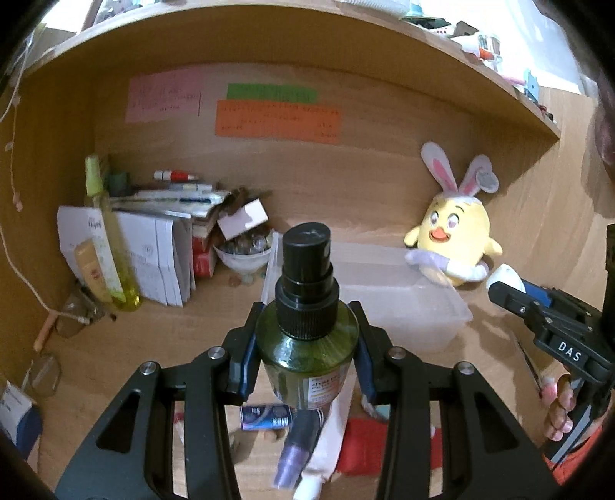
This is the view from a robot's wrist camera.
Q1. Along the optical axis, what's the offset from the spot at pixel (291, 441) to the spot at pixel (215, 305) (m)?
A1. 0.16 m.

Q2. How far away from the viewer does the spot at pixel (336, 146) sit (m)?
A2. 0.38 m.

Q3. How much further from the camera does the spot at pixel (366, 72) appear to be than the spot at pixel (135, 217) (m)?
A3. 0.06 m.

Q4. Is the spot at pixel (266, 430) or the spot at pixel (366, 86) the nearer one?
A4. The spot at pixel (266, 430).

